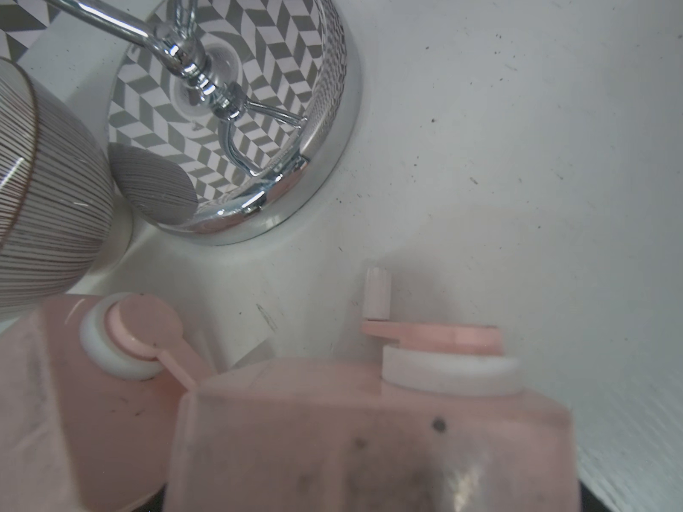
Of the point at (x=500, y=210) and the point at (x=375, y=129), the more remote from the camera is the point at (x=375, y=129).
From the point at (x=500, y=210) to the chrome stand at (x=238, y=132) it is 133mm.
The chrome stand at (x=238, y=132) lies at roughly 149mm from the camera.
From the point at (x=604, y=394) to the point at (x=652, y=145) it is 98mm.
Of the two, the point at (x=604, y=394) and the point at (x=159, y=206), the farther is the point at (x=159, y=206).
